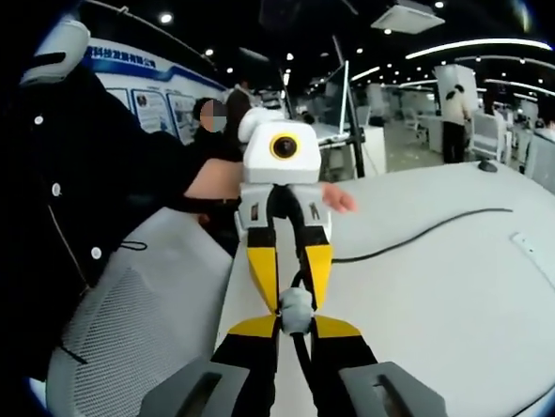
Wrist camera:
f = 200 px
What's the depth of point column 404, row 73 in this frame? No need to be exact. Roughly 355 cm from the viewpoint.
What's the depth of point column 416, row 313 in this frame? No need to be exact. It's roughly 18 cm from the lens.
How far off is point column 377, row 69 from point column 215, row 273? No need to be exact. Just about 578 cm.
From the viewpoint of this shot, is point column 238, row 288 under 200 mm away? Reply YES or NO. NO
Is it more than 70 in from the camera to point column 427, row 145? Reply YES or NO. YES
